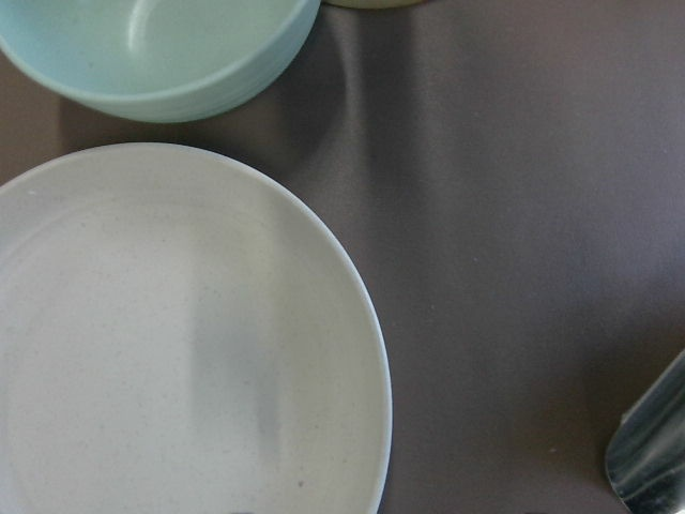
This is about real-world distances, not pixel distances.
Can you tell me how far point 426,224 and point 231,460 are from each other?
4.87 inches

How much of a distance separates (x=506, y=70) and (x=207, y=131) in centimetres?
13.7

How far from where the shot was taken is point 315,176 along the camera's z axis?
0.217 metres

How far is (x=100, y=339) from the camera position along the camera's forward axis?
0.210 m

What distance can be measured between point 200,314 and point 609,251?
0.170 meters

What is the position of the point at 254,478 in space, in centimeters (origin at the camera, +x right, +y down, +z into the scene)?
(-3.5, 8.7, 19.3)

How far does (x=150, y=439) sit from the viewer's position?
200mm

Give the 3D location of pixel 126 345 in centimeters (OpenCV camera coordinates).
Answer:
(-9.1, 3.8, 20.9)

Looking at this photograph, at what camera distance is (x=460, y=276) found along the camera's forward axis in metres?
0.203

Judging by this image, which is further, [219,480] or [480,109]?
[480,109]

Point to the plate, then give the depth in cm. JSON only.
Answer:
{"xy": [182, 343], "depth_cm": 20.6}

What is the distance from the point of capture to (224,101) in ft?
0.610

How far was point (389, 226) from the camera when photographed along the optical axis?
0.689 ft

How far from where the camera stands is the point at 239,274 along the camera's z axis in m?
0.209

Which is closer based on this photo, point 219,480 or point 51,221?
point 219,480

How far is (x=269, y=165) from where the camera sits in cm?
22.1

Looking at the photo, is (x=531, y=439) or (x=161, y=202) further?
(x=161, y=202)

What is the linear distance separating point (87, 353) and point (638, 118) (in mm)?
254
